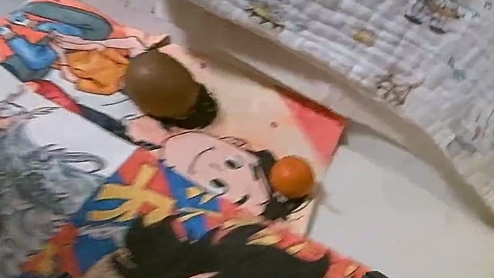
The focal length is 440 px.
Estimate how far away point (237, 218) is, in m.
0.31
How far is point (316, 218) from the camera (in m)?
0.34
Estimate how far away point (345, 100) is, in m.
0.38
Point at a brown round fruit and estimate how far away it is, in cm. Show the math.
Position in the image: (161, 85)
Endpoints: (127, 69), (195, 104)
Size in pixels = sqrt((195 - 127)^2 + (104 - 69)^2) = 76 px
Physical size ≈ 6.5 cm
Depth = focal length * physical size / size in pixels = 440 * 6.5 / 76 = 37.6 cm
